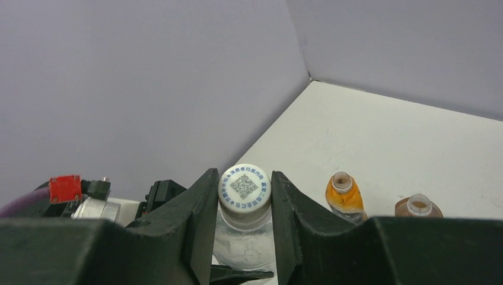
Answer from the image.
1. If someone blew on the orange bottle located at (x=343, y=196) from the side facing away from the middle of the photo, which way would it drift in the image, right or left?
left
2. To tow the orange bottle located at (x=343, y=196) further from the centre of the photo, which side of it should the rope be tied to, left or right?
right
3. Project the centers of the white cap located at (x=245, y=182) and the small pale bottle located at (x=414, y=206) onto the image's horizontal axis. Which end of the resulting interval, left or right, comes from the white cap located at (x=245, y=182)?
left
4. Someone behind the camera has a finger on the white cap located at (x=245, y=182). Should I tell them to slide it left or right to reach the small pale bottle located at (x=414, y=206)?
right
